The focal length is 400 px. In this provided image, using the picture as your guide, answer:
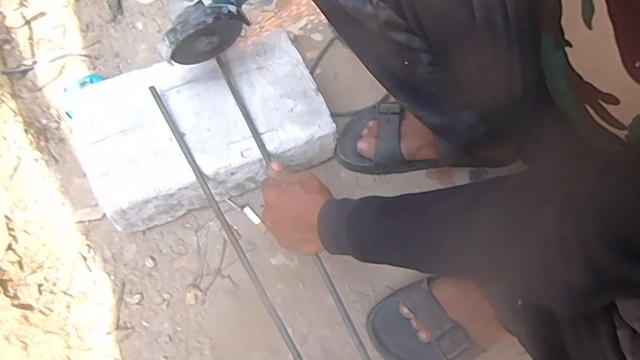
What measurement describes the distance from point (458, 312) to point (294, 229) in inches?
8.78

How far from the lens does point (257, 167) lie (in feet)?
1.78

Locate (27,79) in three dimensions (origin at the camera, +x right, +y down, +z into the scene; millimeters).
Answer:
(-501, -171, 685)

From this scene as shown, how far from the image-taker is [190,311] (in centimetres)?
53.7

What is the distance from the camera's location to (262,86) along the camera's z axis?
55.5 cm

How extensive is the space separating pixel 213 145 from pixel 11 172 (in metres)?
0.33

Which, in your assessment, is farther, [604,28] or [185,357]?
[185,357]

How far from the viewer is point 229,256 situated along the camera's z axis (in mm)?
564

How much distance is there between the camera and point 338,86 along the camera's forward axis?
26.74 inches

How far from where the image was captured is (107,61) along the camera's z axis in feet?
2.31

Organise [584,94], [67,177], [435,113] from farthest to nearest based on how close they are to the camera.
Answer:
[67,177] → [435,113] → [584,94]

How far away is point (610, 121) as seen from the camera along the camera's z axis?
241 millimetres

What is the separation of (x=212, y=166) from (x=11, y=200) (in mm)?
318

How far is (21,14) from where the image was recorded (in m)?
0.74

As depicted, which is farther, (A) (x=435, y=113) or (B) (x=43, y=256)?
(B) (x=43, y=256)

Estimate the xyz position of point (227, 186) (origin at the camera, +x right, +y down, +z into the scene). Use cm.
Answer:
(-12.7, 0.9, 54.9)

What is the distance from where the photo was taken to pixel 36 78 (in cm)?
68.6

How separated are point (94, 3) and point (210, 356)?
66.6 centimetres

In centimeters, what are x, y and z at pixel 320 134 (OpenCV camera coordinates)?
(0.0, -6.0, 53.1)

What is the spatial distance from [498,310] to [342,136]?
0.32 metres

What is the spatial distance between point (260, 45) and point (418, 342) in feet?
1.49

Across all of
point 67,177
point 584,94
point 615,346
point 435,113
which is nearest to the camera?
point 615,346

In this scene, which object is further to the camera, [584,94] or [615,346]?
[584,94]
